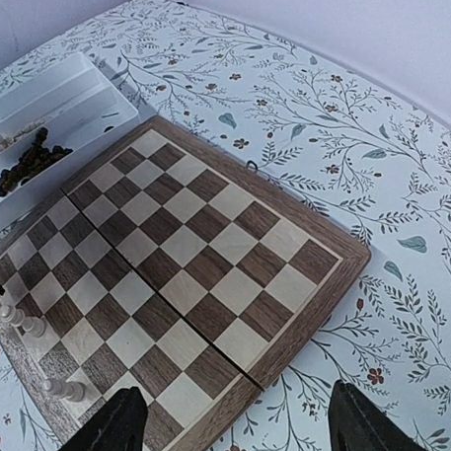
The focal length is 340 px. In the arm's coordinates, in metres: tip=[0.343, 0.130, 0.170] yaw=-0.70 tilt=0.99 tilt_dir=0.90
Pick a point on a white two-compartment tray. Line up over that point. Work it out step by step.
White two-compartment tray: pixel (78, 105)
Going straight down, the gripper lands at: (246, 411)
Error right in the image ≈ -0.210 m
Error up in the image ≈ 0.357 m
Image right, in the arm's axes = (cos(yaw), sin(yaw)) = (cos(-0.70), sin(-0.70)) = (0.765, -0.644)
Image up, in the arm's axes = (-sin(yaw), cos(yaw)) = (0.644, 0.765)
Move = error right × image right + error up × image up = -0.210 × (0.765, -0.644) + 0.357 × (0.644, 0.765) = (0.069, 0.408) m
Goal = tip + move = (0.343, 0.130) + (0.069, 0.408) = (0.412, 0.538) m
Length of the move = √(0.069² + 0.408²) = 0.414 m
Lined up already (within 0.02 m)? 0.414 ≥ 0.02, so no
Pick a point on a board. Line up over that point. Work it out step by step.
Board: pixel (180, 278)
Going straight down, the gripper lands at: (246, 411)
Error right in the image ≈ -0.049 m
Error up in the image ≈ 0.104 m
Image right, in the arm's axes = (cos(yaw), sin(yaw)) = (cos(-0.70), sin(-0.70)) = (0.765, -0.644)
Image up, in the arm's axes = (-sin(yaw), cos(yaw)) = (0.644, 0.765)
Move = error right × image right + error up × image up = -0.049 × (0.765, -0.644) + 0.104 × (0.644, 0.765) = (0.029, 0.111) m
Goal = tip + move = (0.343, 0.130) + (0.029, 0.111) = (0.372, 0.241) m
Length of the move = √(0.029² + 0.111²) = 0.115 m
Lined up already (within 0.02 m)? 0.115 ≥ 0.02, so no
